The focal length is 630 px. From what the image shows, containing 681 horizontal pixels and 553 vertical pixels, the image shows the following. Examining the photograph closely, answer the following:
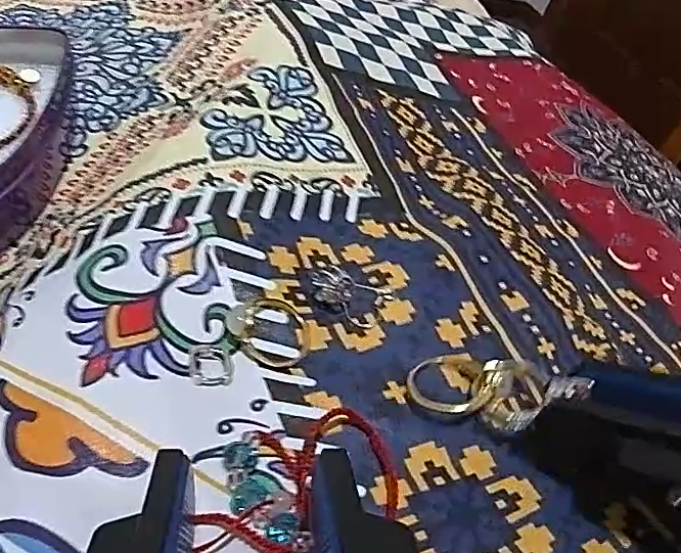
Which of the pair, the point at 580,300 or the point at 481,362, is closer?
the point at 481,362

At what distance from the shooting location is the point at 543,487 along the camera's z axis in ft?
0.449

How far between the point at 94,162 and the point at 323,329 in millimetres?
114

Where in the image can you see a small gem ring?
(334, 288)

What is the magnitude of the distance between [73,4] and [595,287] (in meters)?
0.278

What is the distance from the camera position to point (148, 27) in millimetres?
271

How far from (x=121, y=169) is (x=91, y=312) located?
71 mm

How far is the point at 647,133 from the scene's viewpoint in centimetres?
175.1

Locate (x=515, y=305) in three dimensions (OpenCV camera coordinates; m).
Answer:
(0.052, 0.008, 0.182)

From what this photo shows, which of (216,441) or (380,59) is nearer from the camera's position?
(216,441)

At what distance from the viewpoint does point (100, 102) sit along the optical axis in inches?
9.34

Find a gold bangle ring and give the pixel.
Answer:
(270, 334)

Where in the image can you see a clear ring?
(212,365)

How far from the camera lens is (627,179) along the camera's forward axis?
28.7 cm

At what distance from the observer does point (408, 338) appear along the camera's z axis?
6.42 inches

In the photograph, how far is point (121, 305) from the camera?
0.147 meters

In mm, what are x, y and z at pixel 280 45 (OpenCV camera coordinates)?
(-22, -93, 241)

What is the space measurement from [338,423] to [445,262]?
67mm

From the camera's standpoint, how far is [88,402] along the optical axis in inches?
5.04

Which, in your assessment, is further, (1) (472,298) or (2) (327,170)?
(2) (327,170)
